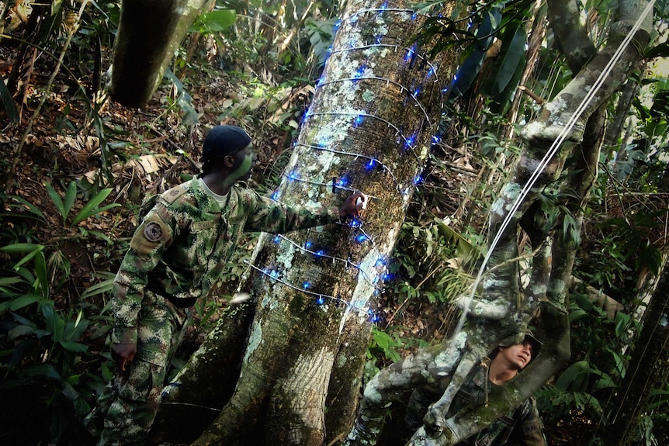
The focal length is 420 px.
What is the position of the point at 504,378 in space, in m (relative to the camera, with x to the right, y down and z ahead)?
(1.10, 1.01, 2.73)

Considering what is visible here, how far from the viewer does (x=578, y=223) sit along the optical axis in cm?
226

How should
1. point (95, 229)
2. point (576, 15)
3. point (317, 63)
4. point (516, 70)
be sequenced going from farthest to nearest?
point (317, 63)
point (516, 70)
point (95, 229)
point (576, 15)

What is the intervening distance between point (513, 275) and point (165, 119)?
14.7 ft

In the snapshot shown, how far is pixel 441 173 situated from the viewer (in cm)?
543

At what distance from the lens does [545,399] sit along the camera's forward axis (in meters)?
3.91

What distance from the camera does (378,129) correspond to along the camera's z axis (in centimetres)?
234

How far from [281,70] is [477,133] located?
153 inches

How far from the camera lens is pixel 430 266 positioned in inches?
185

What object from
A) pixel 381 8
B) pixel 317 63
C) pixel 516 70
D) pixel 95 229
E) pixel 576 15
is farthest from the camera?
pixel 317 63

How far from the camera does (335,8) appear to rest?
6863mm

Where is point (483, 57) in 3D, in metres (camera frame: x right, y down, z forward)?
(1.51, -1.68, 4.27)

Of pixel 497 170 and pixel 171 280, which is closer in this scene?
pixel 171 280

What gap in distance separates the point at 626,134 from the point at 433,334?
444 cm

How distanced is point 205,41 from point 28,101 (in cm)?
310

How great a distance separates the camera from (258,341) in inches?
89.7

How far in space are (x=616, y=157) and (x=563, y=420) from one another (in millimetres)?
3931

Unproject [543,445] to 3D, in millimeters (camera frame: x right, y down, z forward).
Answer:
(1360, 1448, 2736)

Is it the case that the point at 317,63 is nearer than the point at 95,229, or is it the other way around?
the point at 95,229

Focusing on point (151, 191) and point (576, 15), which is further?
point (151, 191)

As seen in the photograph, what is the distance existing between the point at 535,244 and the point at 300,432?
160 centimetres

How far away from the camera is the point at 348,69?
2443mm

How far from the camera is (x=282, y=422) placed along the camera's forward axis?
7.17 ft
